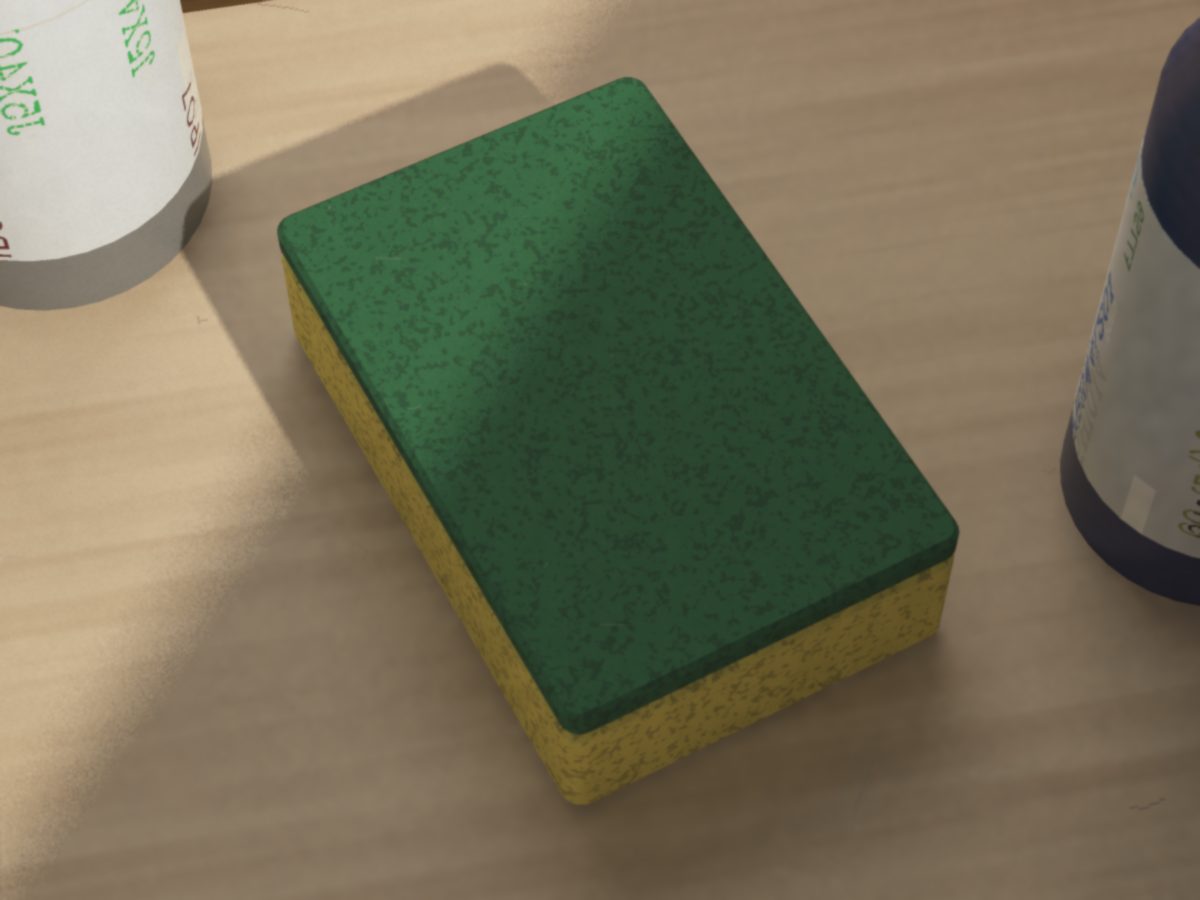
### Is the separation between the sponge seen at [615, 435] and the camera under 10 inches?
No

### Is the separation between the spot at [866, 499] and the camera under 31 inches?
Yes

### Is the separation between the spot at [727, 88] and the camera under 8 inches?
No

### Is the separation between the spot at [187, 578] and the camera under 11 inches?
No

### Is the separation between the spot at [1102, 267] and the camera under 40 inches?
Yes

